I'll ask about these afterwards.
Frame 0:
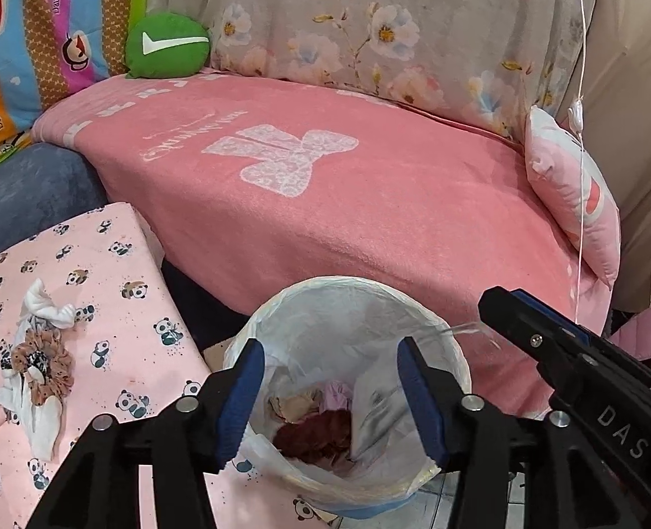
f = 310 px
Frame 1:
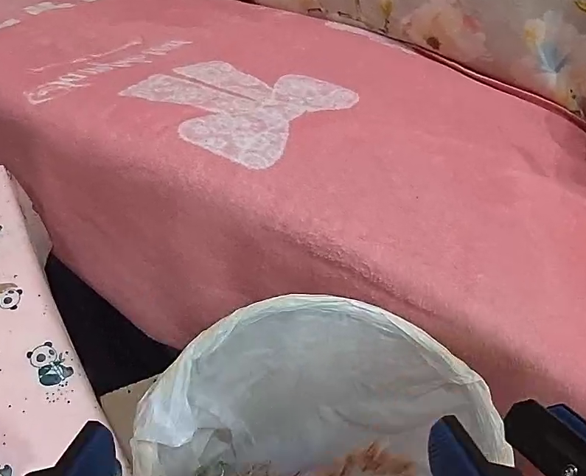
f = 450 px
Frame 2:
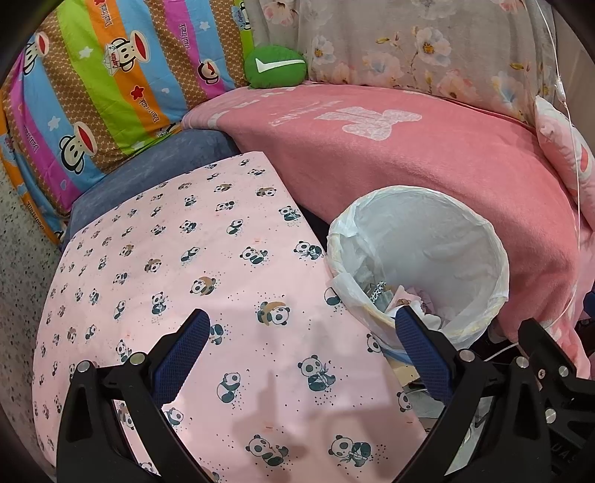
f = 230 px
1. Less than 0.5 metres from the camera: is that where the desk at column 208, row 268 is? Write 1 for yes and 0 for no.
1
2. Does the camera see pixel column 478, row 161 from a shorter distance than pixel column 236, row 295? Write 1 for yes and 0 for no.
0
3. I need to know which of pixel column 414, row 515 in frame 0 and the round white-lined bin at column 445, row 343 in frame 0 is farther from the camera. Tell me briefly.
Pixel column 414, row 515 in frame 0 is further.
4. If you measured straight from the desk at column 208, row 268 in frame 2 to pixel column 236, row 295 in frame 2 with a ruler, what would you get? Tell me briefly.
Just about 0.065 metres.
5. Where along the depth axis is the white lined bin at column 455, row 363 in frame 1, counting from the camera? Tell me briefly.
About 0.314 metres from the camera.
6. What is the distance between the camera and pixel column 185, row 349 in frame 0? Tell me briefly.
0.279 metres.
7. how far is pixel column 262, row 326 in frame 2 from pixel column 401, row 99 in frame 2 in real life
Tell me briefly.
Close to 0.835 metres.
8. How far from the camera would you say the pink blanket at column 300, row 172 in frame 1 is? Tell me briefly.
About 0.417 metres from the camera.
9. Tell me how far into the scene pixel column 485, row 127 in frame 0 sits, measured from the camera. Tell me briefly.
Pixel column 485, row 127 in frame 0 sits about 0.763 metres away.
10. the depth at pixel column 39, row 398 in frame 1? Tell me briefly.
Somewhere near 0.237 metres.
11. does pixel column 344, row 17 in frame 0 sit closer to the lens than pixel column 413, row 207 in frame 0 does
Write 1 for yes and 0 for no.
0
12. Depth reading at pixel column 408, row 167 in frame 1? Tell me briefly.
0.471 metres, roughly.
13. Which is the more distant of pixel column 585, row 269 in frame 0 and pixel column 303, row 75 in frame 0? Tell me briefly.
That's pixel column 303, row 75 in frame 0.
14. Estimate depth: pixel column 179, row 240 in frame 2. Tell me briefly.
Maybe 0.329 metres.
